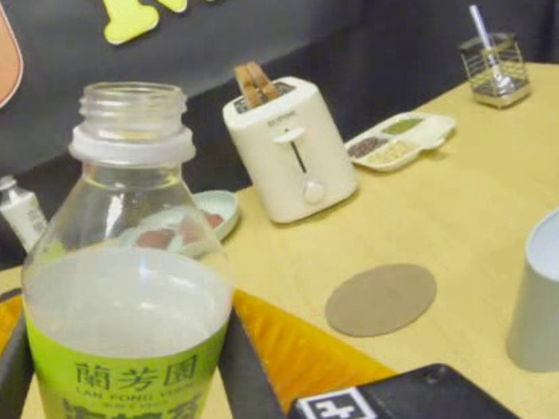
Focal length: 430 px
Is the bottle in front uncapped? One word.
Yes
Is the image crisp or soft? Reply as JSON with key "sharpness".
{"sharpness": "soft"}
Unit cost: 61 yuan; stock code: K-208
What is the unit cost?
The unit cost is 61 yuan.
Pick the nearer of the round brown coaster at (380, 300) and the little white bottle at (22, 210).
For the round brown coaster at (380, 300) versus the little white bottle at (22, 210), closer to the camera is the round brown coaster.
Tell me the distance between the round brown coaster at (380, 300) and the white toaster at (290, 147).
The straight-line distance between the round brown coaster at (380, 300) and the white toaster at (290, 147) is 0.236 m.
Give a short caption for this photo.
A clear bottle with a green label is held in front of a table with a toaster, dishes and a cup.
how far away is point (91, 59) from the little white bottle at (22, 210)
The Euclidean distance from the little white bottle at (22, 210) to point (91, 59) measures 0.364 m.
